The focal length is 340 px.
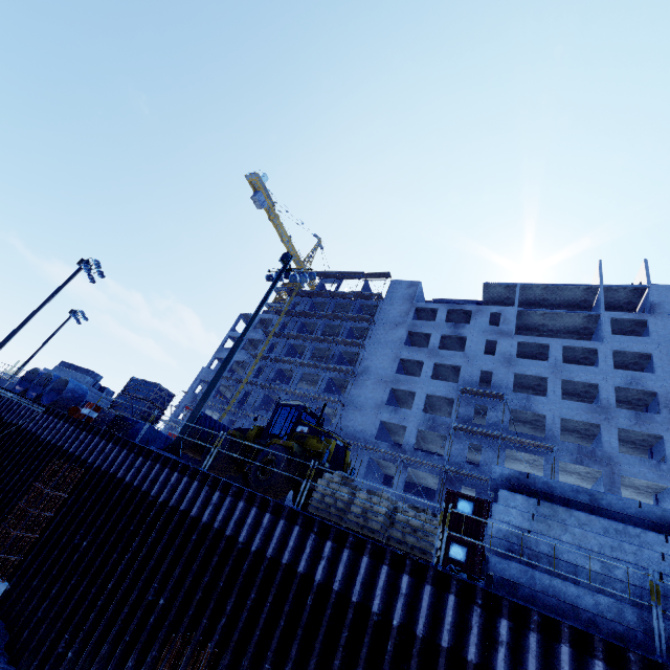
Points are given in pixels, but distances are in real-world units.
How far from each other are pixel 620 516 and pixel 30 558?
17678 mm

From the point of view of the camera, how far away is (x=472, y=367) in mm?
35844

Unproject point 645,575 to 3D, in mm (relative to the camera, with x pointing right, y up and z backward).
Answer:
(6345, -4911, -6848)

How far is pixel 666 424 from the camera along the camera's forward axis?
89.4 feet

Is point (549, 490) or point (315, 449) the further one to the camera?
point (315, 449)

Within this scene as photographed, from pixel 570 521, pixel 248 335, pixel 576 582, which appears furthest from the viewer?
pixel 248 335

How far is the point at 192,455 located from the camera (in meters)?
17.9

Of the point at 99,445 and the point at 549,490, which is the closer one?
the point at 549,490

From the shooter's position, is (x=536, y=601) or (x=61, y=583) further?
(x=61, y=583)

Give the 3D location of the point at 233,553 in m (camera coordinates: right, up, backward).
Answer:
(-2.76, -5.97, -9.16)

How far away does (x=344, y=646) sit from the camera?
23.7 feet

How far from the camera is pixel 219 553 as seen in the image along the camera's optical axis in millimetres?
9297

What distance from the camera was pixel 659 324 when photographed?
32156 millimetres

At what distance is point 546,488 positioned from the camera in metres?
8.78

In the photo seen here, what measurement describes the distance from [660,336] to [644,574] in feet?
115

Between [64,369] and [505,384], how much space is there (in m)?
38.4

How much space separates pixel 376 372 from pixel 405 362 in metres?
4.20

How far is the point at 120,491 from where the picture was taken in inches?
462

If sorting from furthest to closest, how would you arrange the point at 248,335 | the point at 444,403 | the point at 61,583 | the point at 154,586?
1. the point at 248,335
2. the point at 444,403
3. the point at 61,583
4. the point at 154,586

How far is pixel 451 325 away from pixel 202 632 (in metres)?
37.1

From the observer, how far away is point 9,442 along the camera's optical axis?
1558 centimetres

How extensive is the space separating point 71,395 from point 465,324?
36.8m

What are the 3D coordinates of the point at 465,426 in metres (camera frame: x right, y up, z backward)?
(11.96, -8.40, -30.73)
